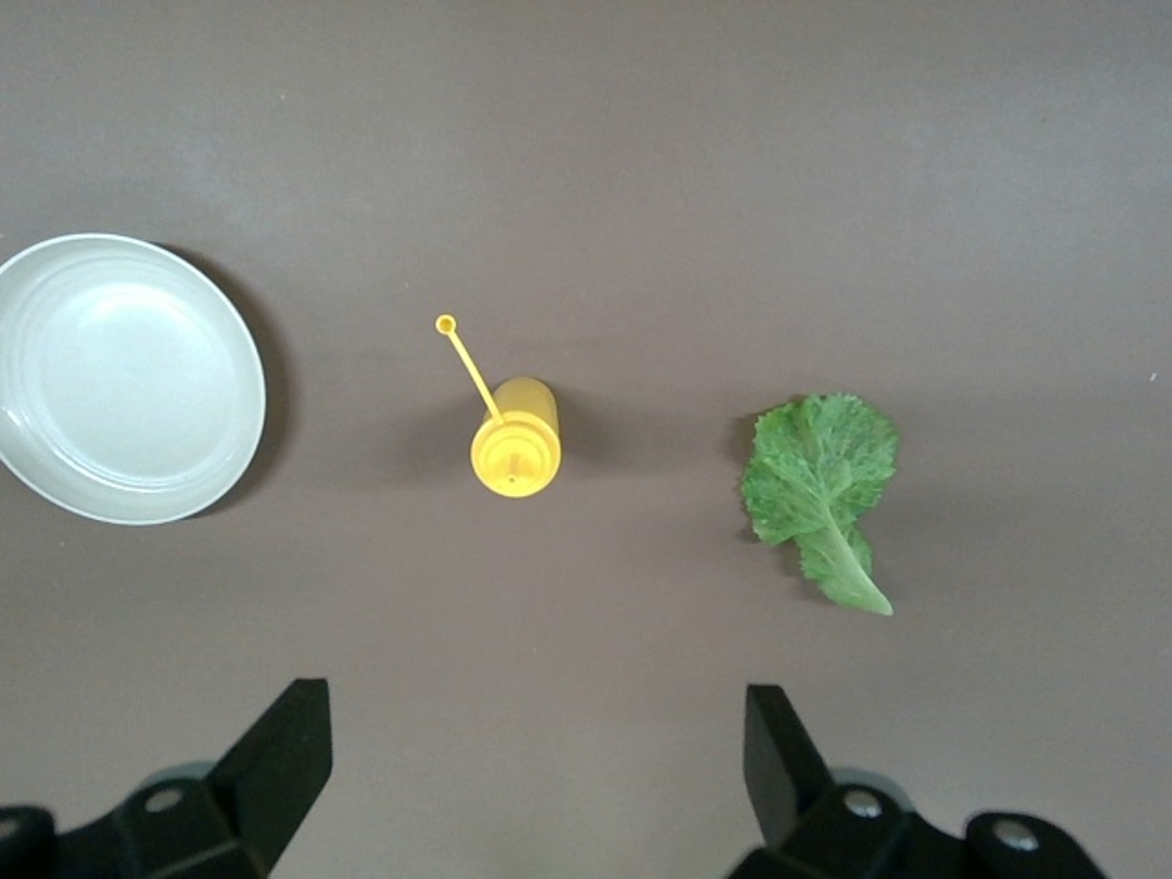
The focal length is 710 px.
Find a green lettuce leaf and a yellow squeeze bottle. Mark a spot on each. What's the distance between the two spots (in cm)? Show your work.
Green lettuce leaf: pixel (819, 467), depth: about 50.8 cm
Yellow squeeze bottle: pixel (515, 444), depth: about 36.6 cm
Offset in the image plane: about 20.4 cm
Depth offset = 50.8 - 36.6 = 14.2 cm
Straight-line distance = sqrt(offset in the image plane^2 + depth offset^2) = sqrt(20.4^2 + 14.2^2) = 24.9 cm
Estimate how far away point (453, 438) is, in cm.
52.0
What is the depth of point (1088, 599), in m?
0.563
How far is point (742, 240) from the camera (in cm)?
49.3
